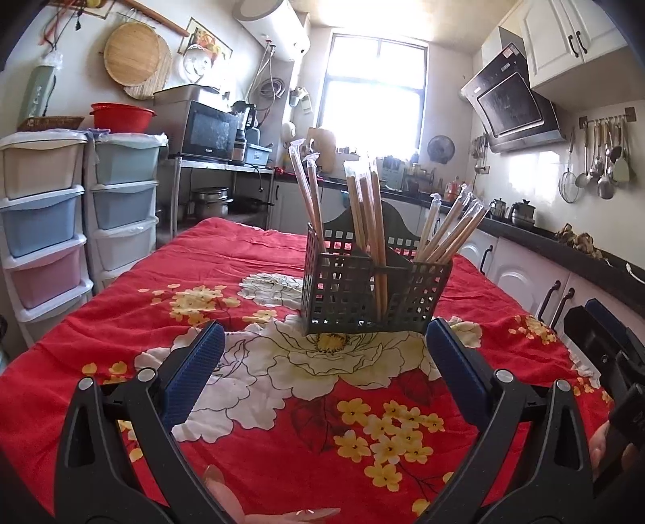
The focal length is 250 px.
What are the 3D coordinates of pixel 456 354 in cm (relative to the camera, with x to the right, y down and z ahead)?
(5.1, 3.7, 7.9)

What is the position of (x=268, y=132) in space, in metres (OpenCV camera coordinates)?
(-0.513, -1.193, 2.134)

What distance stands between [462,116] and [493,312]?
260.7 centimetres

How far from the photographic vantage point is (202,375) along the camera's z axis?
8.2 cm

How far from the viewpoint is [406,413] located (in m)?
0.180

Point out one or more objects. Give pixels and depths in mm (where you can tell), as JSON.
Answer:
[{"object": "dark mesh utensil basket", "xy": [374, 290]}, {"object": "red floral tablecloth", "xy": [241, 258], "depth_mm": 475}, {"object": "microwave", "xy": [210, 131], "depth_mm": 1023}]

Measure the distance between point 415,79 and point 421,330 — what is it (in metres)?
2.923

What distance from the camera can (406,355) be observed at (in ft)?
0.850

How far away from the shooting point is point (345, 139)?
7.990 feet

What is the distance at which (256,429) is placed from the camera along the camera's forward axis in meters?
0.148

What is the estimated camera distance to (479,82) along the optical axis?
1147mm

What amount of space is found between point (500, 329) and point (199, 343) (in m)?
0.415

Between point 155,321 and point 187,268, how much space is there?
153 millimetres

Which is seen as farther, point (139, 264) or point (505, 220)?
point (505, 220)

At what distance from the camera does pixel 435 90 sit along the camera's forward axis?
205.5 centimetres

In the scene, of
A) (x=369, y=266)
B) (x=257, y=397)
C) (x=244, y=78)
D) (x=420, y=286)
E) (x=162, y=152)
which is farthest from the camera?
(x=244, y=78)

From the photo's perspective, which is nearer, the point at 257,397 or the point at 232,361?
the point at 257,397

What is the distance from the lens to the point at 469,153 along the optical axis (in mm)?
2101
